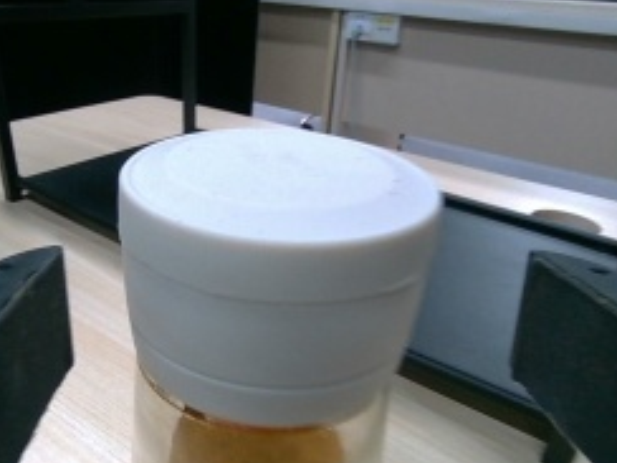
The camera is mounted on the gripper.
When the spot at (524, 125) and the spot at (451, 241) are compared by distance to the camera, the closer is the spot at (451, 241).
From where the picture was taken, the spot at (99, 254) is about 0.32m away.
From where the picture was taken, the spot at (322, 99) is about 1.85m away.
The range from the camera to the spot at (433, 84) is 1.62m.
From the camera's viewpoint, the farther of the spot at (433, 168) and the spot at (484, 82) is the spot at (484, 82).
